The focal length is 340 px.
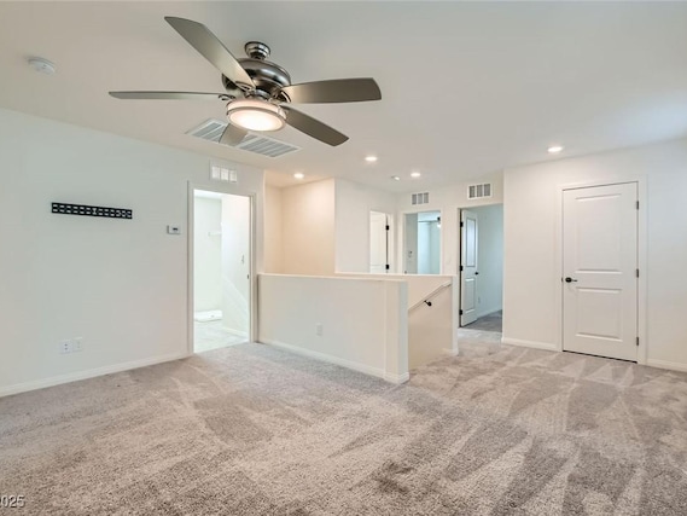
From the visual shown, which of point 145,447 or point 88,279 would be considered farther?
point 88,279

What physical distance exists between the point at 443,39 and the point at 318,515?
2.61 metres

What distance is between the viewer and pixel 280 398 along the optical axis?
2.89 m

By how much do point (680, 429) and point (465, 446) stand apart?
1.60 metres

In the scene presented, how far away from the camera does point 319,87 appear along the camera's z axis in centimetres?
184

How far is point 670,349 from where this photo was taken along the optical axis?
3.69 meters

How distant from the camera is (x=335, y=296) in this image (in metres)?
3.85

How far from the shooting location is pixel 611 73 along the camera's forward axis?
91.6 inches

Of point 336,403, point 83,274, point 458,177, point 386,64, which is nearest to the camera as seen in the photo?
point 386,64

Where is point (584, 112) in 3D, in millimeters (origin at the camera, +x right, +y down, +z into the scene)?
(2131, -1278, 2962)

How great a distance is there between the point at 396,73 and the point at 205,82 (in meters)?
1.38

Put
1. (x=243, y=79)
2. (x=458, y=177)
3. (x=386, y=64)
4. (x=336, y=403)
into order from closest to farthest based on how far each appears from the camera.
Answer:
(x=243, y=79), (x=386, y=64), (x=336, y=403), (x=458, y=177)

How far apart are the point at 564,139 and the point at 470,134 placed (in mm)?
1064

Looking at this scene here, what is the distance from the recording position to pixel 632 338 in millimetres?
3910

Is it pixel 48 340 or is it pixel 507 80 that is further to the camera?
pixel 48 340

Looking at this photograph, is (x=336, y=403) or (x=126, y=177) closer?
(x=336, y=403)

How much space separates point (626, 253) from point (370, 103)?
11.6ft

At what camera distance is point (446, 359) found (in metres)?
4.02

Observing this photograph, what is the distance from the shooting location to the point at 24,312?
3.06 m

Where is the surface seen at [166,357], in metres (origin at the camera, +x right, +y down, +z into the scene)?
(-2.08, 1.16, 3.93)

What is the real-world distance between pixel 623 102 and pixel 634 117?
472 mm

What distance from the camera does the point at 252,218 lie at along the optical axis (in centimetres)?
489

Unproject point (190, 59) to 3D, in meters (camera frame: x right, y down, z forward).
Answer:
(-1.00, -1.29, 2.18)
